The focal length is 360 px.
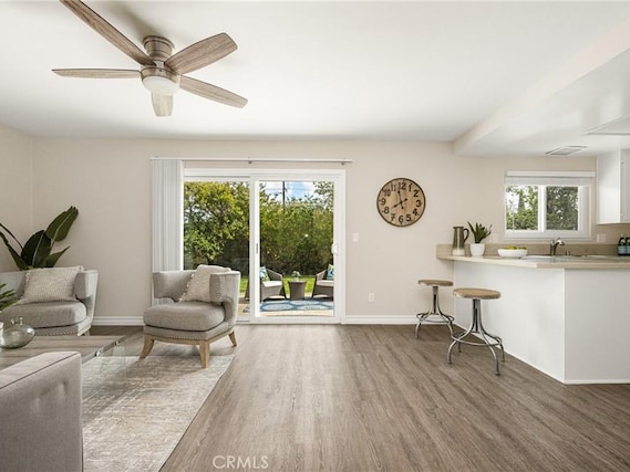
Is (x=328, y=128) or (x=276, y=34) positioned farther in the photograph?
(x=328, y=128)

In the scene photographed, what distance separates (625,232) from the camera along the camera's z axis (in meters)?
4.87

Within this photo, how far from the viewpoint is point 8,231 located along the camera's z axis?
395 cm

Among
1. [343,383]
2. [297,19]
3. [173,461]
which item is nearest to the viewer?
[173,461]

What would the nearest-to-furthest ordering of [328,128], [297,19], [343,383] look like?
[297,19] → [343,383] → [328,128]

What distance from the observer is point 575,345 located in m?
2.84

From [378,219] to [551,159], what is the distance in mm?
2486

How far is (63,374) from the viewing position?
1.26 m

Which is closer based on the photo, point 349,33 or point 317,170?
point 349,33

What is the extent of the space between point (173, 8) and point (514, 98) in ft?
9.51

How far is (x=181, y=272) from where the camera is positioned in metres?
3.83

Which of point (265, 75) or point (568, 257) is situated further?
point (568, 257)

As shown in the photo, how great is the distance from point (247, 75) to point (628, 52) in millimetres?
2500

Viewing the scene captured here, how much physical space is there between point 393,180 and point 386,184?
99mm

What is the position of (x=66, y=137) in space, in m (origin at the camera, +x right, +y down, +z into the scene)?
(-3.21, -1.27, 4.63)

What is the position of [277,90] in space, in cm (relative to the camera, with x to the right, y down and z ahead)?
(-33, -127, 312)

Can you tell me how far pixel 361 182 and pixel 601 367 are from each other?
309cm

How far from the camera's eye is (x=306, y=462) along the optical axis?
5.86ft

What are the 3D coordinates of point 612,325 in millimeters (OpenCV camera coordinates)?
(2352, 708, 2849)

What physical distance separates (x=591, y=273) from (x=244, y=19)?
313 cm

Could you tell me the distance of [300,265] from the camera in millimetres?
4948

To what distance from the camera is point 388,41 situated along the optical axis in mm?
2354

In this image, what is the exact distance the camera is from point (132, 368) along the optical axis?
3.04 metres
